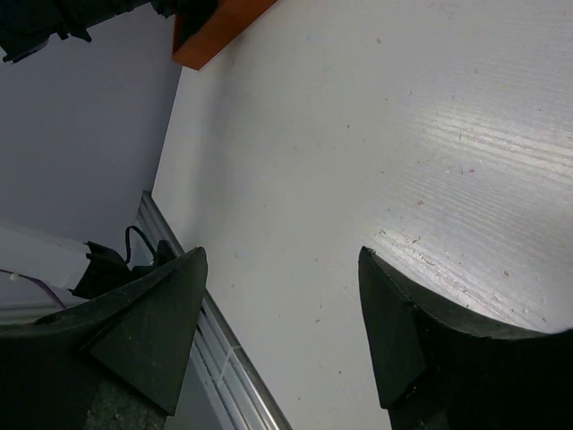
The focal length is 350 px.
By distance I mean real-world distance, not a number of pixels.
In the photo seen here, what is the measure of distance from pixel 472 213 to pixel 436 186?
3.2 cm

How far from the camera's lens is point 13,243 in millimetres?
437

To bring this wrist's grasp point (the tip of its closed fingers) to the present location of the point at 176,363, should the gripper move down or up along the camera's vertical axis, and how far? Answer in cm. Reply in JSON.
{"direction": "down", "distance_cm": 2.9}

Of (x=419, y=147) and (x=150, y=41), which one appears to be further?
(x=150, y=41)

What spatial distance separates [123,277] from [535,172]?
51.3 centimetres

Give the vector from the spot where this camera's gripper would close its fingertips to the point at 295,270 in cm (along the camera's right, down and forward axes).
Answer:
(0.7, 3.9, 20.8)

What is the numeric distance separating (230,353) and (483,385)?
16.69 inches

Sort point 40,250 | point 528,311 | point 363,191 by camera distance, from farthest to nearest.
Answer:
point 40,250, point 363,191, point 528,311

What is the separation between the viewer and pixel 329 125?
337mm

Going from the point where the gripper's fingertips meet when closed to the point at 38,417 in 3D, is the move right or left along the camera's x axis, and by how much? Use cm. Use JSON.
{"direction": "left", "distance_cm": 3.7}

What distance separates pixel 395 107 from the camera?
0.279 meters

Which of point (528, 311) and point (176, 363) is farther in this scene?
point (528, 311)

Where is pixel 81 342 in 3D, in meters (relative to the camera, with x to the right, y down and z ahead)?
(-0.038, 0.023, 0.062)

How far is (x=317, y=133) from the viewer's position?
1.151 feet

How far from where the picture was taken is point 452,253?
0.231m

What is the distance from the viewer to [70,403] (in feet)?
0.206

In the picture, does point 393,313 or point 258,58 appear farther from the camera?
point 258,58

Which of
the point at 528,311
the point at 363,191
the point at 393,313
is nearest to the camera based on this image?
the point at 393,313

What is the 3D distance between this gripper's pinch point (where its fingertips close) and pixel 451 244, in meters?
0.138

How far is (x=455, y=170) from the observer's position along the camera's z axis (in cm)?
23.5

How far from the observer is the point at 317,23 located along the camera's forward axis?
1.206ft

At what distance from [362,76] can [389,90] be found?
0.123ft

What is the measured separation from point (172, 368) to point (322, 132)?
10.91 inches

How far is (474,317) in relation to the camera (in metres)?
0.078

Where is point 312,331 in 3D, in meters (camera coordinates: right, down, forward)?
(0.018, 0.110, 0.328)

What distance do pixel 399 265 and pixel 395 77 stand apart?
0.150 metres

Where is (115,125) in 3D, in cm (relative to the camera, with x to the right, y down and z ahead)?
(-36.0, -17.6, 70.6)
